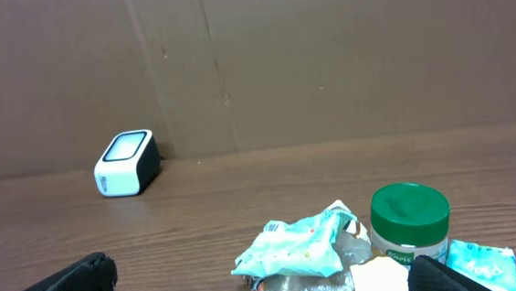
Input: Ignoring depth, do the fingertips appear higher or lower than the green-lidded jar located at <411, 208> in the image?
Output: lower
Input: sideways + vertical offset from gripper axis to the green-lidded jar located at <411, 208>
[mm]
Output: 125 to the right and 74 down
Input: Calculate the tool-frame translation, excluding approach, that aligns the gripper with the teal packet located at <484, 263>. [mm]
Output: 189 to the right and 117 down
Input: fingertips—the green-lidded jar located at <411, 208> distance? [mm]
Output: 207
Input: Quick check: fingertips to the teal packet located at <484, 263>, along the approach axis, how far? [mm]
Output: 127
